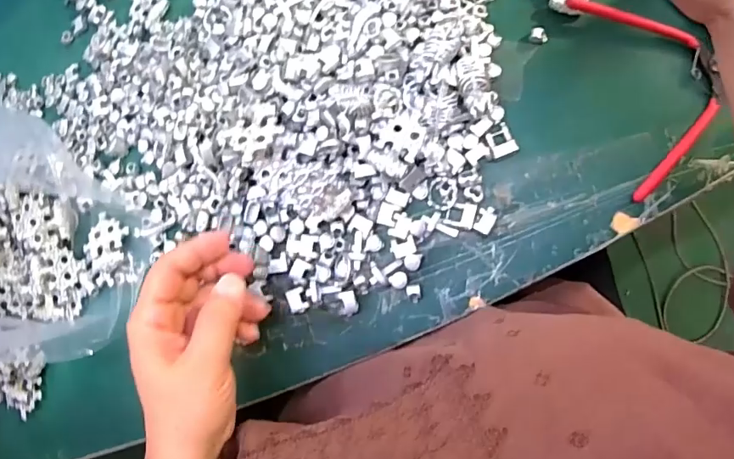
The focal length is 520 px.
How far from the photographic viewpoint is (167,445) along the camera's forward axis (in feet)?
0.82

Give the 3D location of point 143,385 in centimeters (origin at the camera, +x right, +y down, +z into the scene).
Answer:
(-12.0, 8.4, 25.0)

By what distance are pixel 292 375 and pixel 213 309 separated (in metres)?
0.10

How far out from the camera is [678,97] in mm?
312

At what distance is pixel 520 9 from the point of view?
332 mm

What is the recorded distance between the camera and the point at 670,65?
31.5 cm

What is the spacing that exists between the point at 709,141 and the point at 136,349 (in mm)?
390

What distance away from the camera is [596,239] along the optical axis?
0.32m

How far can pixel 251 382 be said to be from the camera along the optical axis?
13.25 inches

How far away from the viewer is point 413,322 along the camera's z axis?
327mm

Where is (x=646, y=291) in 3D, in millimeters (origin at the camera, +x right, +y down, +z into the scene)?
(571, 140, 963)

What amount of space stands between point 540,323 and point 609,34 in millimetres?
227

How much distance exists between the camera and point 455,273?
12.86 inches

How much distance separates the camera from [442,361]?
23.4cm

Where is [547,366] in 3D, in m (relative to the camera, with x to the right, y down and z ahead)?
(0.073, 0.058, 0.201)
